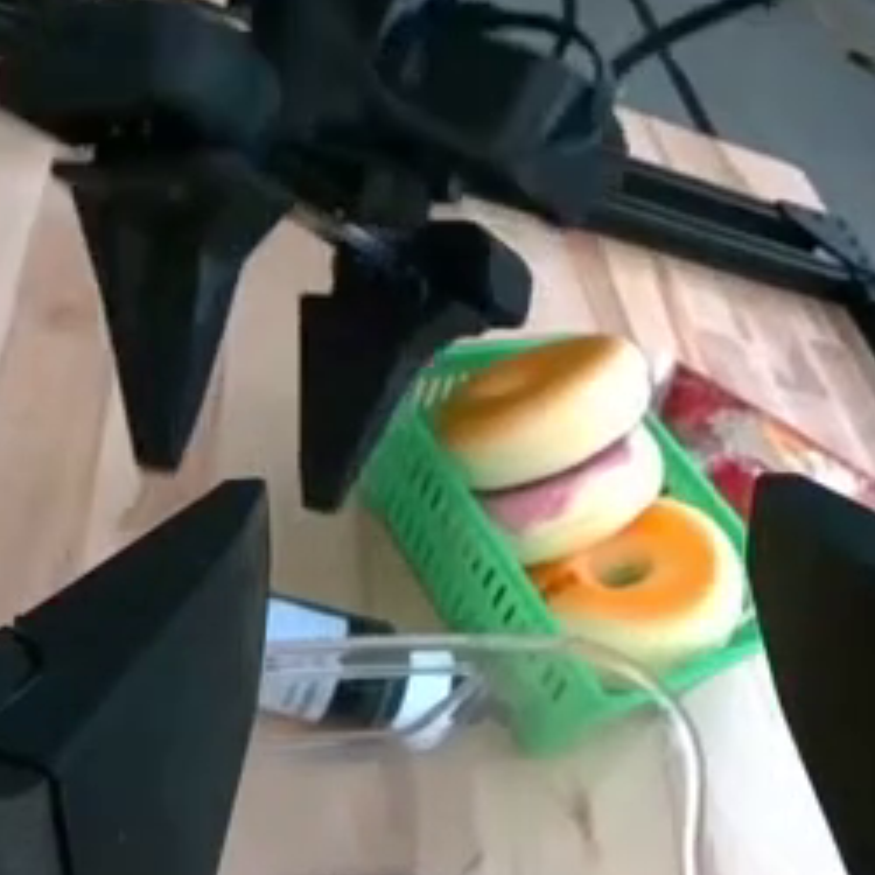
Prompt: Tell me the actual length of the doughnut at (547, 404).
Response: About 7.5 centimeters.

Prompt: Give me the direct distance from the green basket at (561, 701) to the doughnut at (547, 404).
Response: About 9.8 centimeters.

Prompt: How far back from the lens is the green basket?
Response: About 36.4 centimeters.

